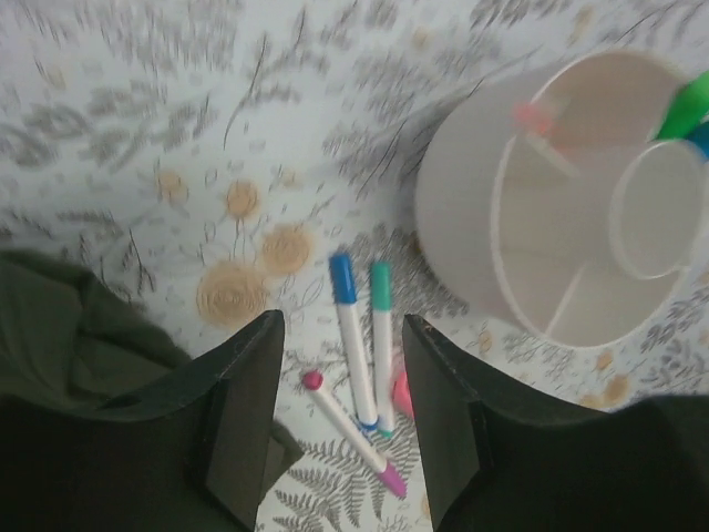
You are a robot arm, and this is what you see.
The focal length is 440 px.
Q: Which of the pink cap at 390,479 and the blue cap at 343,279 is at the greater distance from the camera?
A: pink cap
Q: Estimate how far from the lens the point at 636,286 is. Report lengths in cm. No need to be exact. Just the number.
A: 25
Q: Camera distance of the point at 585,75, in cm? No need to be exact. Just the number.
A: 22
Q: How far from the camera would you say the teal cap at 381,287 is, in cm? No need to be exact. Just the number.
A: 27
Q: distance the pink cap at 390,479 and the teal cap at 381,287
Report lengths in cm. No need to be exact. Just the number.
A: 14
Q: Can you measure the point at 322,112 to the blue cap at 343,279, in cm? No need to be exact. Just the number.
A: 10
Q: Which is the closer of the two, the point at 81,292 or the point at 397,160?
A: point at 81,292
